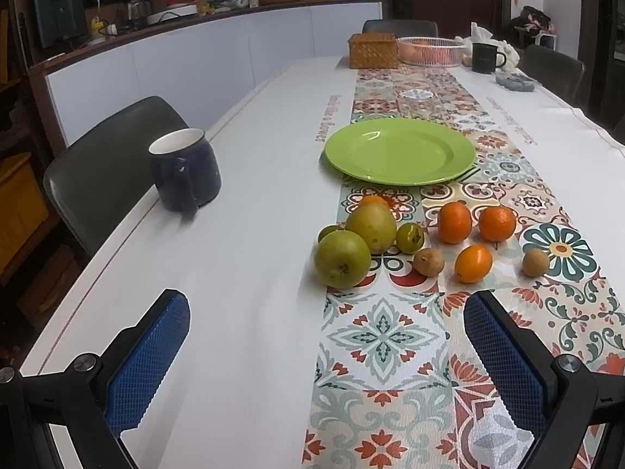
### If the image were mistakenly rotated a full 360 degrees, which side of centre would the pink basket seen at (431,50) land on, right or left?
right

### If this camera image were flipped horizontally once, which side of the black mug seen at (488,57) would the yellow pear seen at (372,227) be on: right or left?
right

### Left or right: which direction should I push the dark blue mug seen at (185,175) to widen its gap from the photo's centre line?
left

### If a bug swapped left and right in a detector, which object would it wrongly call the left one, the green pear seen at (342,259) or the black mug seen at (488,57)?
the black mug

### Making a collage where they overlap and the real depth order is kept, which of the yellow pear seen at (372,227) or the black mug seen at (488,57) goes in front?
the yellow pear

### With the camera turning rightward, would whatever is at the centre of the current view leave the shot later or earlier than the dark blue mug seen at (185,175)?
later

